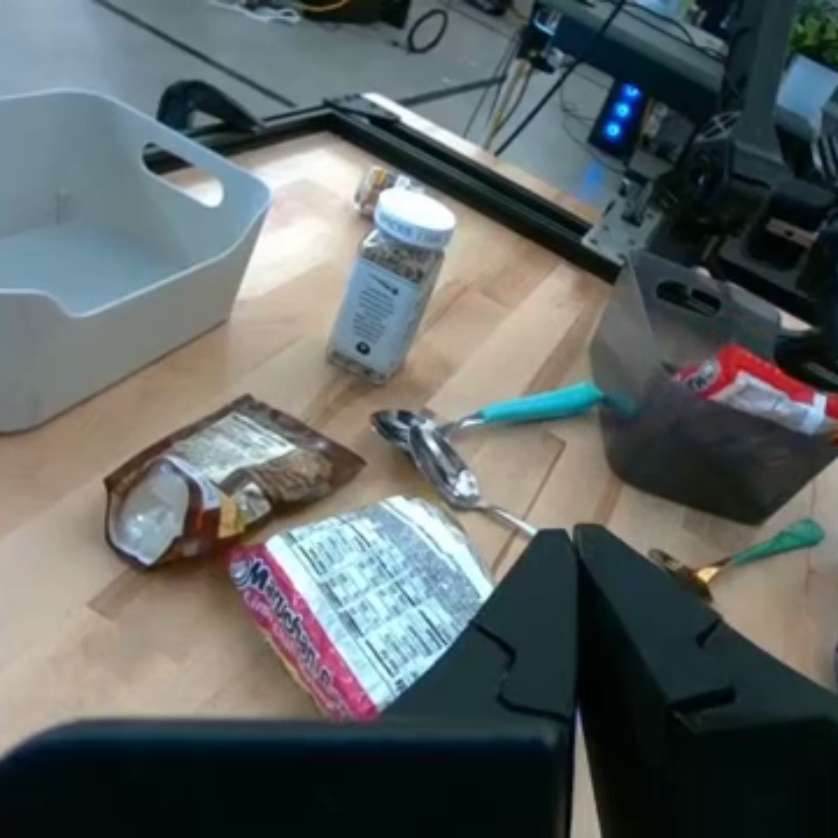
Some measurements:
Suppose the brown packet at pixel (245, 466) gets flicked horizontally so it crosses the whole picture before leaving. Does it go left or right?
right
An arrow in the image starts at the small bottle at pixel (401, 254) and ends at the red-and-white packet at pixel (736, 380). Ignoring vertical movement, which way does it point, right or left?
right
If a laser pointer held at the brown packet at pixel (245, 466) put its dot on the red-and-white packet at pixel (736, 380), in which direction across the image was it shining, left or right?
right
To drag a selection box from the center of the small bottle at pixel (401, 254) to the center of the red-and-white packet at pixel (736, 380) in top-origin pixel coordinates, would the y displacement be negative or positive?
positive
